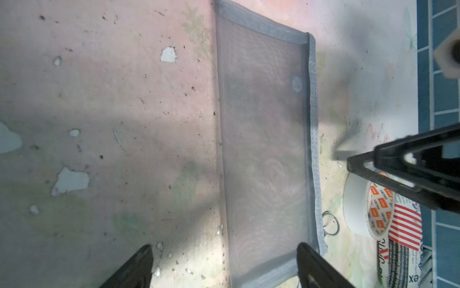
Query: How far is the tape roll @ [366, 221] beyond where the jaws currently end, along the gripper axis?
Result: 8 centimeters.
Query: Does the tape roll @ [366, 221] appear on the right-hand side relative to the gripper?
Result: Yep.
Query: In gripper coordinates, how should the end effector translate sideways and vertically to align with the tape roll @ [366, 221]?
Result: Right: 17 centimeters, then down: 7 centimeters.
